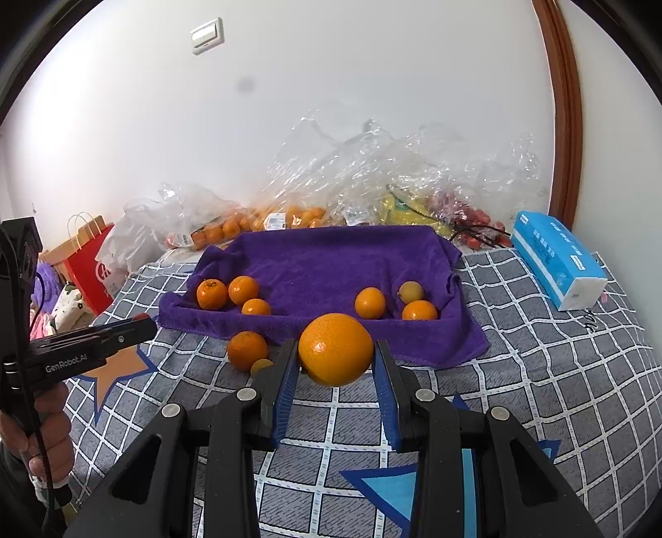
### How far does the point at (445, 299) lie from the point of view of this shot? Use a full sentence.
From the look of it, the point at (445, 299) is 9.2 in from the camera.

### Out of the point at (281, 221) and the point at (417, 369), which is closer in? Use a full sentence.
Between the point at (281, 221) and the point at (417, 369), the one more in the foreground is the point at (417, 369).

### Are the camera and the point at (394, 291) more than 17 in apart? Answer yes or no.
No

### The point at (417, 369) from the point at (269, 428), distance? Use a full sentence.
Going straight from the point at (417, 369) to the point at (269, 428) covers 7.0 in.

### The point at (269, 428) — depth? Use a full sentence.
The point at (269, 428) is at a depth of 2.5 in.

